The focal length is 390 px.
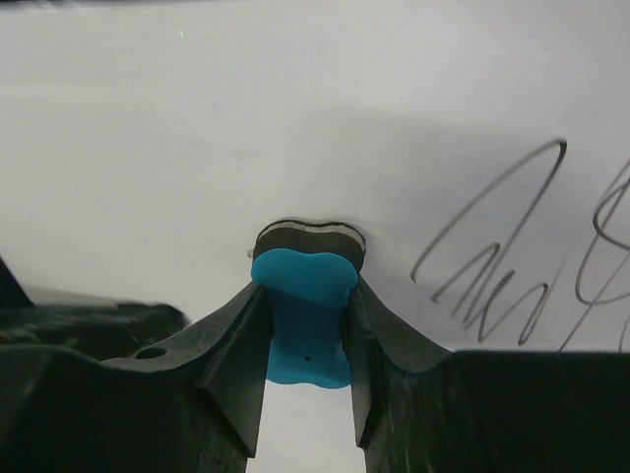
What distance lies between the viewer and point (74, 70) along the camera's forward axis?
0.112 m

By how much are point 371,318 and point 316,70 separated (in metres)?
0.069

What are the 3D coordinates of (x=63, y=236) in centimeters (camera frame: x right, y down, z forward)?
(-9.0, 0.1, 13.3)

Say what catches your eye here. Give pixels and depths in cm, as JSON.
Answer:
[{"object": "scribbles", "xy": [492, 281], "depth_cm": 13.8}, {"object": "eraser", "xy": [300, 345], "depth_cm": 13.9}]

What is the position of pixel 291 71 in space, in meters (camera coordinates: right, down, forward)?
(-0.009, -0.046, 0.108)

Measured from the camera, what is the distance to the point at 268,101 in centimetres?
11.4

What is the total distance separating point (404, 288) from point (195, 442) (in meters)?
0.096

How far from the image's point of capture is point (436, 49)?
0.104 metres

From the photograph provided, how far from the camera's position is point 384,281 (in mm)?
145

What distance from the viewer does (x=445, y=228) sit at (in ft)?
0.428

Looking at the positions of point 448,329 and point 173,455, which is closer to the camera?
point 173,455

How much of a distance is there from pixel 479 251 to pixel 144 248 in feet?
0.385

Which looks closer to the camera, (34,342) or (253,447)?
(253,447)

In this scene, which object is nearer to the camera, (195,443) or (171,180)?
(195,443)

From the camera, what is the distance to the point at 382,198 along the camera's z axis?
12.8cm

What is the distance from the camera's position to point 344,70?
4.23 inches

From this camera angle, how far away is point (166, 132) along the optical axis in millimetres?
121

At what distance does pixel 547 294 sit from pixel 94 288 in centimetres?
16.6
